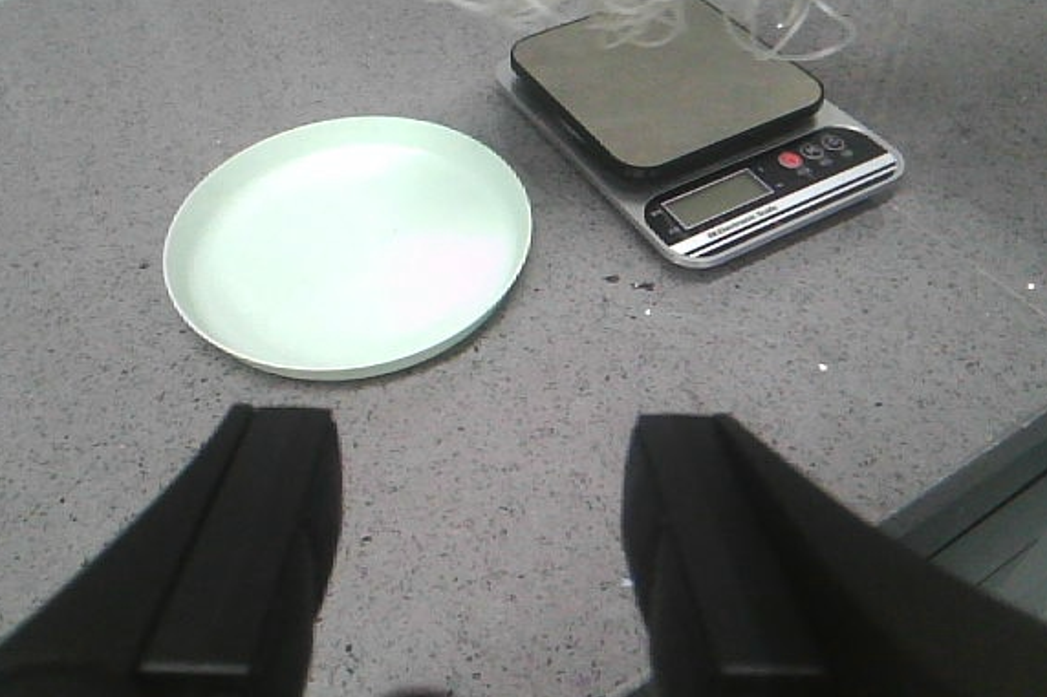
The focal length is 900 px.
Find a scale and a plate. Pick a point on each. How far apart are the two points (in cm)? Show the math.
Scale: pixel (712, 145), depth ~ 46.1 cm
Plate: pixel (346, 247), depth ~ 46.0 cm
Difference in the image plane ~ 19.5 cm
Depth difference = 46.1 - 46.0 = 0.1 cm
Distance = sqrt(difference in the image plane**2 + depth difference**2) = sqrt(19.5**2 + 0.1**2) = 19.5 cm
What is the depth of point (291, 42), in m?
0.616
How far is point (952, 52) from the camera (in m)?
0.571
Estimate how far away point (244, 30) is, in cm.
63.1
